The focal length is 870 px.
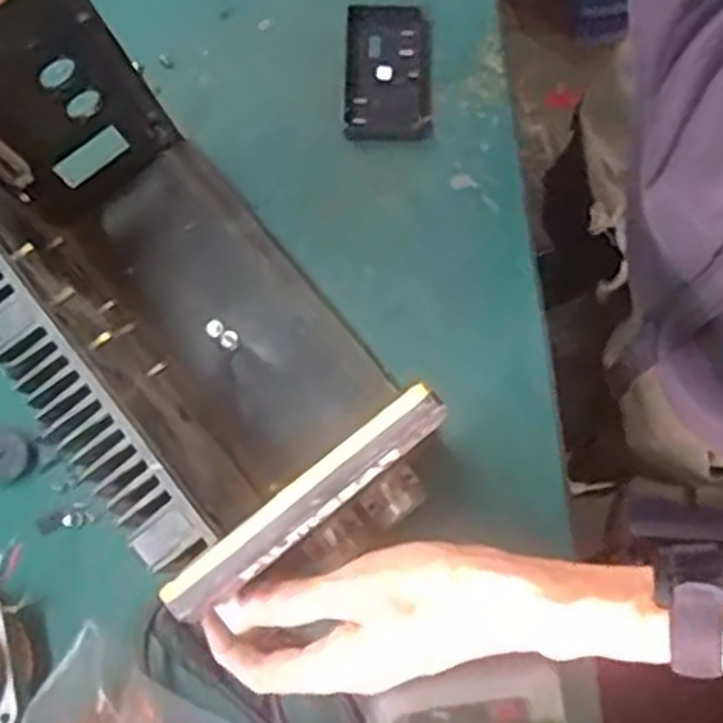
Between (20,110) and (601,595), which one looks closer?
(601,595)

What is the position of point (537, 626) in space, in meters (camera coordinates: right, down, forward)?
(0.083, 0.123, 0.401)

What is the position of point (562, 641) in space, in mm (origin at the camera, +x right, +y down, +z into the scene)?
(94, 131, 400)

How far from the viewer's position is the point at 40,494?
2.179 ft

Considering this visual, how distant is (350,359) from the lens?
662 mm

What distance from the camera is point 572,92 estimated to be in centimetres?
149.1

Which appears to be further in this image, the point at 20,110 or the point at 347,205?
the point at 347,205

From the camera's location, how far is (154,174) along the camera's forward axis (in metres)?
0.704

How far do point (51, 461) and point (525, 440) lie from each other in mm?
350

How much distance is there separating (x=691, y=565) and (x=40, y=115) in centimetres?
48.3

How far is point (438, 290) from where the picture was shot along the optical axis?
670 millimetres

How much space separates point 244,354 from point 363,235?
0.128 m

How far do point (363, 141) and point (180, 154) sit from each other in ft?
0.471

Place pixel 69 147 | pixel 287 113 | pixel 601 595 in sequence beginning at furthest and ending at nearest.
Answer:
pixel 287 113 > pixel 69 147 > pixel 601 595

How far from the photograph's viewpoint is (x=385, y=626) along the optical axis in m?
0.408

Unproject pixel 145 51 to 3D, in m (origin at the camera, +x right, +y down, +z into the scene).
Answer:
(-0.173, -0.253, 0.737)

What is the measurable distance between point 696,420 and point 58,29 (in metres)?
0.458

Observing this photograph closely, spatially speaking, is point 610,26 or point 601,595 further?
point 610,26

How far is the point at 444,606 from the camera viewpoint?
0.402 m

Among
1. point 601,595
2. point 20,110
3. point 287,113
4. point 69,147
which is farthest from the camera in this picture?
point 287,113

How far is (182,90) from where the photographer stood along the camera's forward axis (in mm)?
731

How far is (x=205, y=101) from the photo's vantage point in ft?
2.384

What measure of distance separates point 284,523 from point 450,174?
36.6 cm
